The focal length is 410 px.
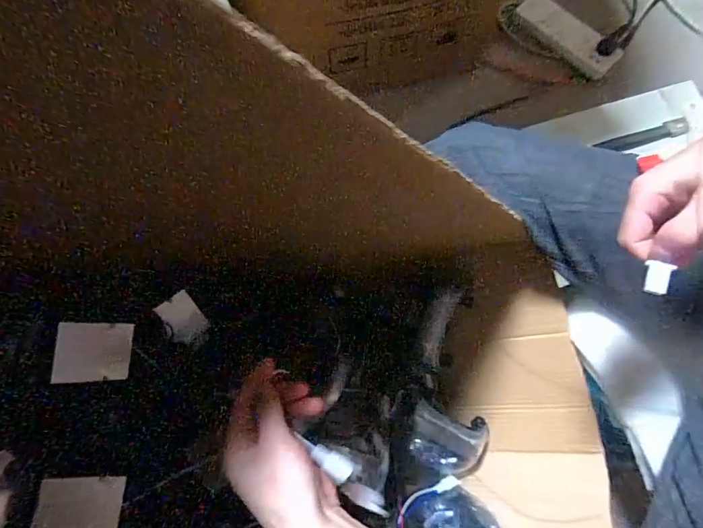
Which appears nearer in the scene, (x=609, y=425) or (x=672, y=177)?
(x=672, y=177)

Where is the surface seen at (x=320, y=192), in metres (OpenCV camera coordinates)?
(-0.038, -0.088, 0.503)

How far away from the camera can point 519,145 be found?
1.386 feet

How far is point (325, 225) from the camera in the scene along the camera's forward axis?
1.729 ft

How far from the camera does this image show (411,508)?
51.8 cm

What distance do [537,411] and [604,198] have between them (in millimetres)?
285

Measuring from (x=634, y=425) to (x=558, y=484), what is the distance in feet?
0.391

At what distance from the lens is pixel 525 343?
52.5cm

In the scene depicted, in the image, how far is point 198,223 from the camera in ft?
1.646

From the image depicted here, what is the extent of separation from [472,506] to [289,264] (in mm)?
382

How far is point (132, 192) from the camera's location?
1.518 feet

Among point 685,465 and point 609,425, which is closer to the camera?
point 685,465

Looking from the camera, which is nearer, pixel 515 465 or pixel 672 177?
pixel 672 177

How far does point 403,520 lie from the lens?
496mm

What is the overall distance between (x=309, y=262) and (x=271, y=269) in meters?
0.051

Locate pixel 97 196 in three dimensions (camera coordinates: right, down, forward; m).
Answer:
(-0.281, -0.074, 0.451)

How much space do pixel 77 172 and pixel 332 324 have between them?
1.108 feet

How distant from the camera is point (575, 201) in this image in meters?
0.404

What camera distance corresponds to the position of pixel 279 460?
0.803ft

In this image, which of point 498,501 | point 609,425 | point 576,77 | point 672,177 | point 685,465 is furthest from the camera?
point 576,77

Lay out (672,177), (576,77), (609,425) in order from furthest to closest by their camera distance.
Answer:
(576,77) → (609,425) → (672,177)

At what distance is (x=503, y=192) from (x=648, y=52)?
0.750 m

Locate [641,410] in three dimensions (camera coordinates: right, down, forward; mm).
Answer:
(316, 160, 445)
